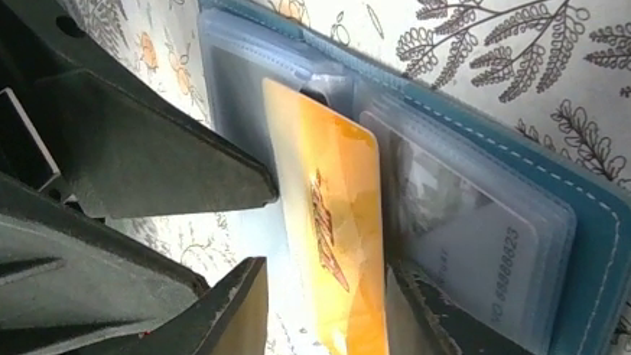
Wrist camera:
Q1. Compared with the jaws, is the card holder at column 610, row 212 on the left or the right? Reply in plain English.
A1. Right, I think.

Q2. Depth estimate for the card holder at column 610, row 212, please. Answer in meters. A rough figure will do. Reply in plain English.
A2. It's 0.10 meters away.

